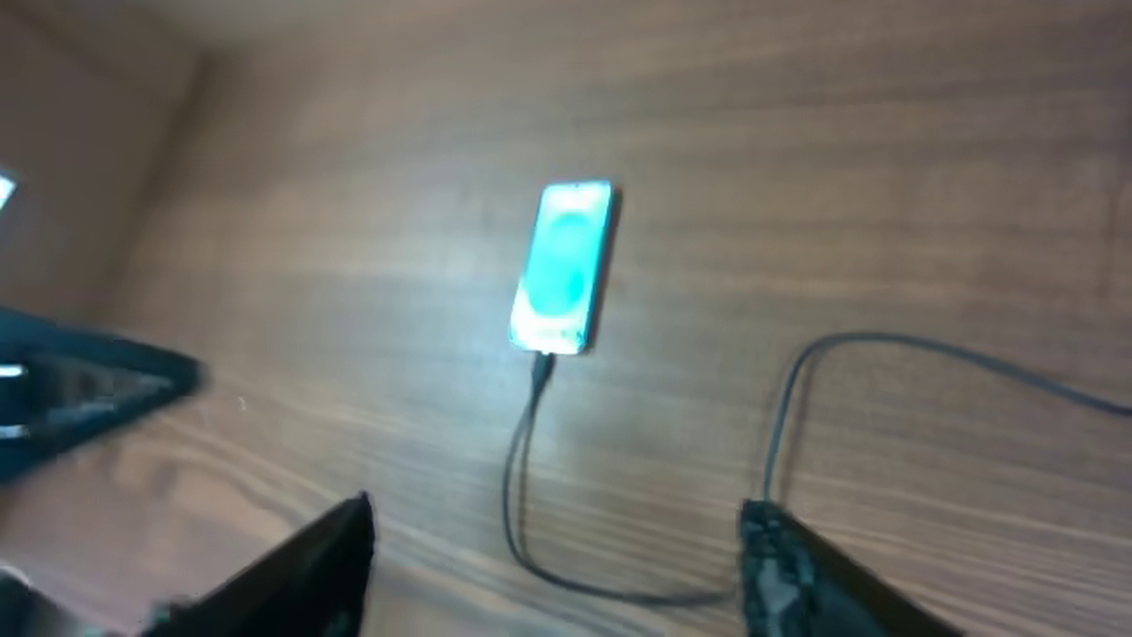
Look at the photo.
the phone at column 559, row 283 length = 148 millimetres
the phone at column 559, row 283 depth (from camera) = 470 millimetres
